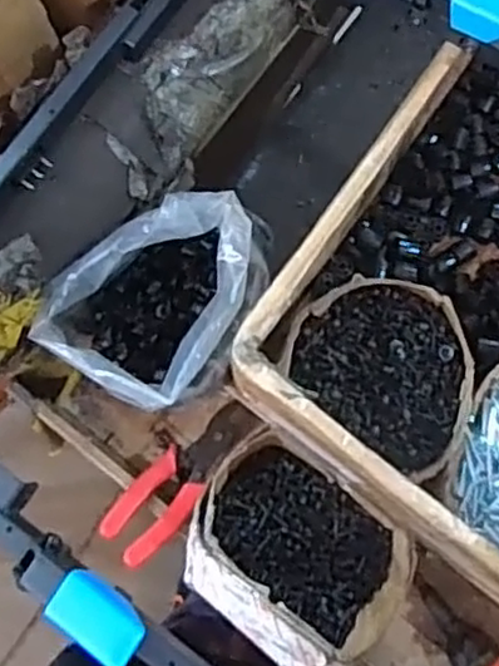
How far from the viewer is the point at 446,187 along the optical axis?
77.3 cm

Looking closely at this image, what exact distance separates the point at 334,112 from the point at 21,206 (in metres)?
0.37

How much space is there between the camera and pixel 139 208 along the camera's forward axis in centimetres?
66.1

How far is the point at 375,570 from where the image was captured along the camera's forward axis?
744mm

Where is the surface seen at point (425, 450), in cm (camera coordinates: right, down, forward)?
(14.0, 8.8, 68.3)

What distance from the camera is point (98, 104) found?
608mm

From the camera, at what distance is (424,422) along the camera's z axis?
692 mm

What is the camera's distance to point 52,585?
0.51 metres

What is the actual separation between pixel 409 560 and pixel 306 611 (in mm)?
94

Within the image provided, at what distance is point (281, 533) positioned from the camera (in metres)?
0.74

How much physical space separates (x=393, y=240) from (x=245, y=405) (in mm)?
210

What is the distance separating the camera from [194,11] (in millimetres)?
621

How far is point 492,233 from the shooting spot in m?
0.78

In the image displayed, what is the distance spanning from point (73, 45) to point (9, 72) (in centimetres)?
6.6

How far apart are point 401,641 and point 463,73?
529 mm

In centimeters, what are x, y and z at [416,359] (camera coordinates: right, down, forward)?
(14.1, 1.8, 70.5)

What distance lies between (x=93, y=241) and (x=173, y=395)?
13.7 centimetres

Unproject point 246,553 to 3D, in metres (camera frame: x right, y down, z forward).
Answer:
(-0.004, 0.175, 0.727)
